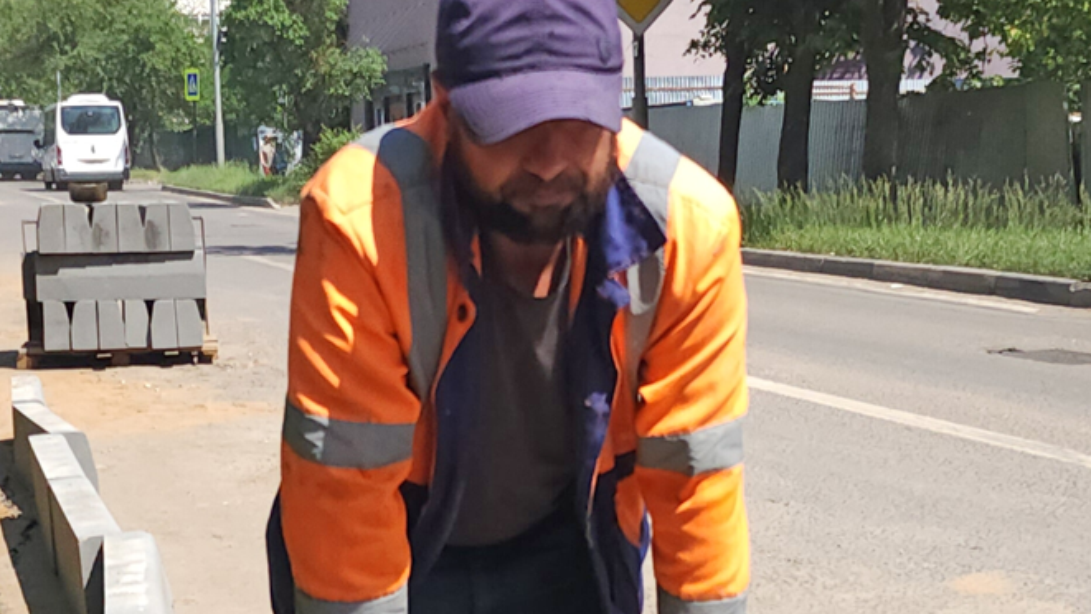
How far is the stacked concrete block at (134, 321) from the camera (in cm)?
1175.0
